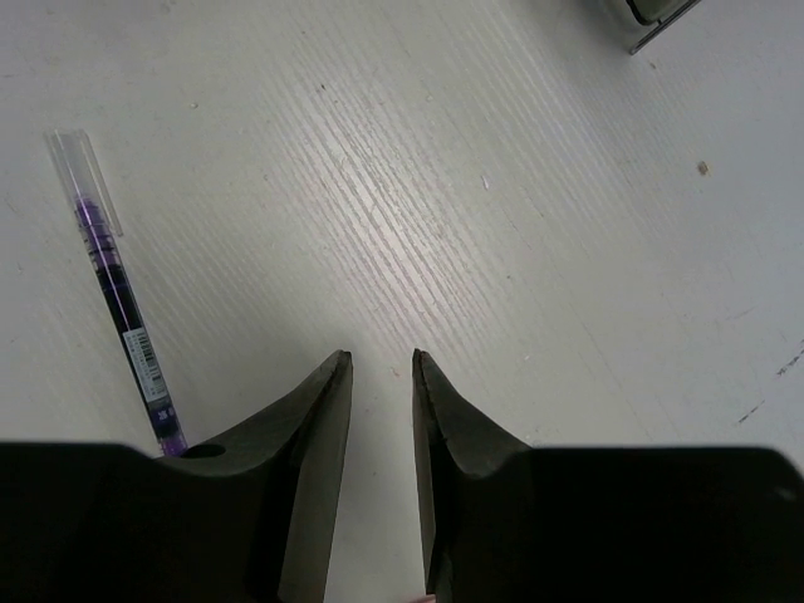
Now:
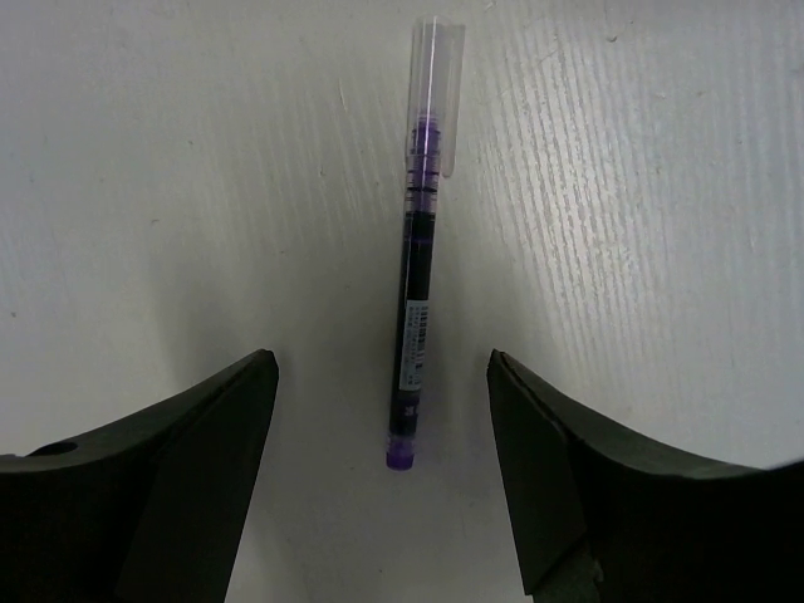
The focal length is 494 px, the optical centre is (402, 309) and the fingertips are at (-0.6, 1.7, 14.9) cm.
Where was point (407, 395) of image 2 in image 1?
[155, 403]
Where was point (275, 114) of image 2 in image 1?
out of view
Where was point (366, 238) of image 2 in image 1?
[77, 303]
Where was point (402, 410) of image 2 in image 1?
[157, 416]
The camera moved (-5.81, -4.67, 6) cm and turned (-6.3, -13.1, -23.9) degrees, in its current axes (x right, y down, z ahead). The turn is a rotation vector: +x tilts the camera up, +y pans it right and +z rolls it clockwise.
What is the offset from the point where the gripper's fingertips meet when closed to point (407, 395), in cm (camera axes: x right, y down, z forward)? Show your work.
Match in image 1: (155, 403)
Lens distortion: small
Without the rotation = (155, 403) rotated by (6.3, 13.1, 23.9) degrees = (277, 267)
Shift in x = 277 - 407 = -130 px
Pixels from centre = 277 - 402 = -125 px
Depth = (focal length × move right - pixels from centre × move ahead) / shift = (494 × (-5.81) - (-125) × 6) / (-130) = (-2870.14 - (-750)) / (-130) = -2120.14 / (-130) = 16.3 cm
Right of the camera = (x - centre x) × depth / focal length = (407 - 402) × 16.3 / 494 = 0.2 cm
Down from the camera = (y - centre y) × depth / focal length = (395 - 309) × 16.3 / 494 = 2.8 cm
Offset = (right, down, depth) - fingertips = (0.2, 2.8, 16.3) - (-0.6, 1.7, 14.9) = (0.8, 1.1, 1.4) cm
If I closed now, would that point be between the fingertips? maybe
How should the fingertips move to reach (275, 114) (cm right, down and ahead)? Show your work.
Match in image 1: out of view, so can't triangulate
Estimated depth ≈ 16.0 cm
Right of the camera = (x - centre x) × depth / focal length = (275 - 402) × 16.0 / 494 = -4.1 cm
Down from the camera = (y - centre y) × depth / focal length = (114 - 309) × 16.0 / 494 = -6.3 cm
Offset = (right, down, depth) - fingertips = (-4.1, -6.3, 16.0) - (-0.6, 1.7, 14.9) = (-3.5, -8.0, 1.1) cm
If I closed now, would that point be between the fingertips? no
